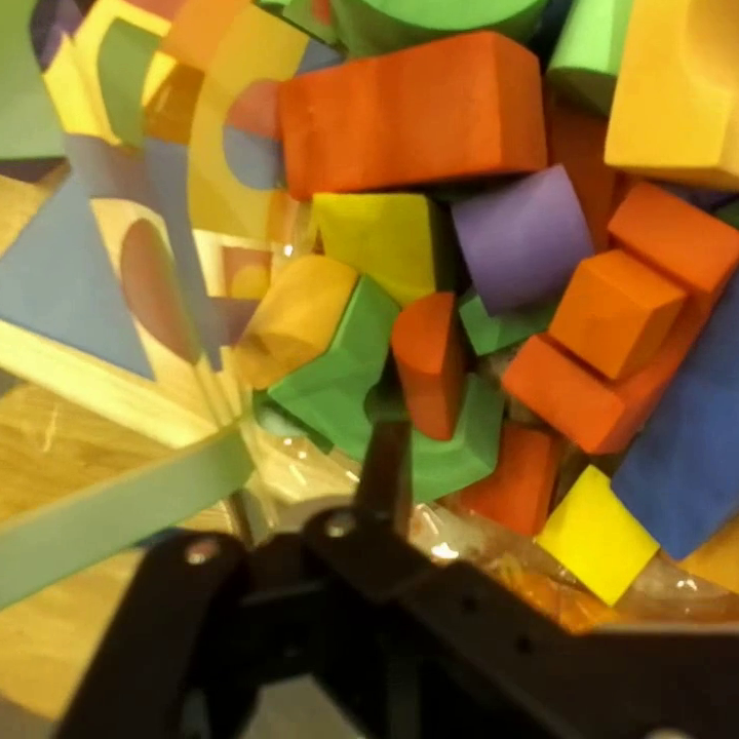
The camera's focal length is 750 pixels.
Prompt: Check whether the small orange block at pixel (619, 306) measures more than 1 centimeter from side to side.
Response: yes

